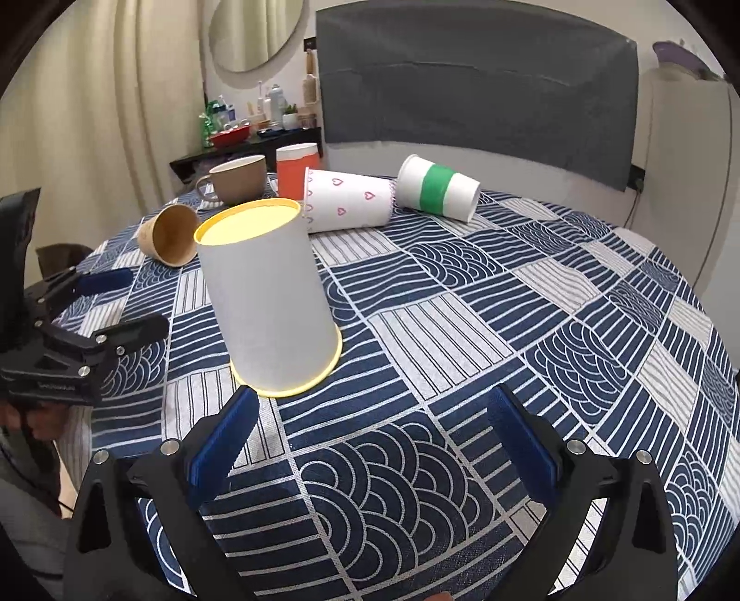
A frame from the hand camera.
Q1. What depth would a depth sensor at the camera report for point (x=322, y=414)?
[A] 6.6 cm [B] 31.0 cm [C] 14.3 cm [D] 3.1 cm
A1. [C] 14.3 cm

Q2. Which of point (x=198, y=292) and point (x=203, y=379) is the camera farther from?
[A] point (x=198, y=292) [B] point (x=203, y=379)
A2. [A] point (x=198, y=292)

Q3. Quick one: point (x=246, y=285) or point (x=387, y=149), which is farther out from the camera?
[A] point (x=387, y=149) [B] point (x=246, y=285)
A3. [A] point (x=387, y=149)

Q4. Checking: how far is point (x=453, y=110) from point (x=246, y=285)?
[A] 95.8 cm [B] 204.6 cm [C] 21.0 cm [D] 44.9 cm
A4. [A] 95.8 cm

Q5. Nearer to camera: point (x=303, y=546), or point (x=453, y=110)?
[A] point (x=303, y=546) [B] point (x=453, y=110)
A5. [A] point (x=303, y=546)

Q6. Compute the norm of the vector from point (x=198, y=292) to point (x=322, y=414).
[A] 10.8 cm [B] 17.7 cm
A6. [B] 17.7 cm

